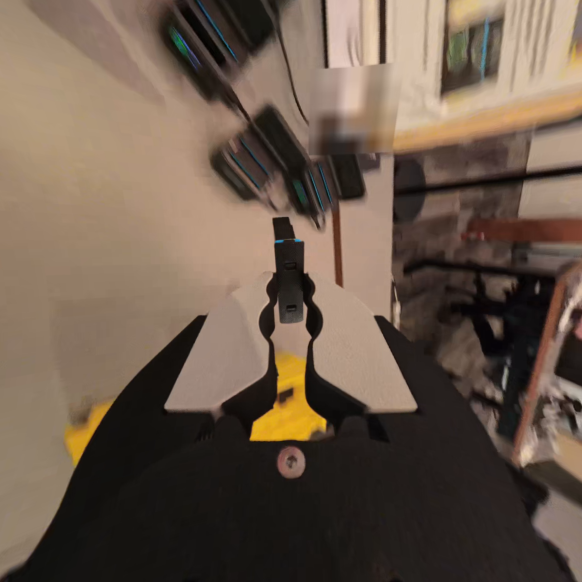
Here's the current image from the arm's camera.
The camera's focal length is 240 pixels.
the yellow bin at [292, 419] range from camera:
384 mm
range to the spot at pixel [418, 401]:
65 mm
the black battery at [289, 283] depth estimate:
131 mm
